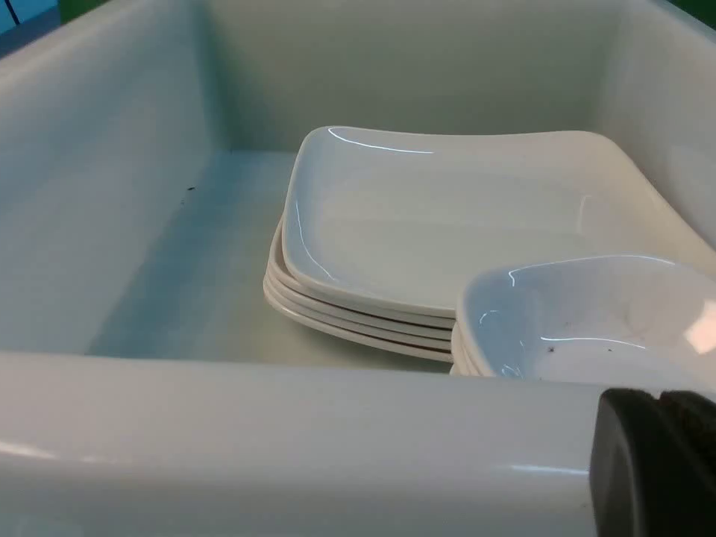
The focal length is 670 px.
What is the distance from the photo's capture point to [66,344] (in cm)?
36.0

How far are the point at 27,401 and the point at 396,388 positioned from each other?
0.075 meters

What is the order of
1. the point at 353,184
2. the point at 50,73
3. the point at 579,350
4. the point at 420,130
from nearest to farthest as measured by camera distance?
1. the point at 579,350
2. the point at 50,73
3. the point at 353,184
4. the point at 420,130

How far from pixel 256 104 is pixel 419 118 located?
0.142 m

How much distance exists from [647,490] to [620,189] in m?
0.383

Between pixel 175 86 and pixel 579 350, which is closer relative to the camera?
pixel 579 350

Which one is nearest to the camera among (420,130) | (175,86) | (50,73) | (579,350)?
(579,350)

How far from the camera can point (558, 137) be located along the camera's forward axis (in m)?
0.497

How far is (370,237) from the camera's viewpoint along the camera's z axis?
0.382m

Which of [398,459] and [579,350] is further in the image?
[579,350]

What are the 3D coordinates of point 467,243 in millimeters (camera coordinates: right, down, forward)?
(62, -14, 381)

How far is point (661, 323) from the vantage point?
0.894ft

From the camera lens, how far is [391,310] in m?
0.328

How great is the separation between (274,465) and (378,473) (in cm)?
1.9

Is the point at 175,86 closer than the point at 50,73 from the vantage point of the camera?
No

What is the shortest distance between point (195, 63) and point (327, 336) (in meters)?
0.285

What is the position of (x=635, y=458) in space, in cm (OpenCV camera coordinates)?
(3.8, 2.6, 9.1)

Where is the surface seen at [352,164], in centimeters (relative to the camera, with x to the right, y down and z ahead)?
(-0.4, -7.0, 45.2)

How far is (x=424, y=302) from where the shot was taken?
332mm

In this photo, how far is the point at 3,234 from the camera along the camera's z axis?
31.3 centimetres

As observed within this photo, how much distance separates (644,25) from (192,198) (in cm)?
37.4

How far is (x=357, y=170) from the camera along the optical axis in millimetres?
447

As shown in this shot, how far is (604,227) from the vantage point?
0.397 meters
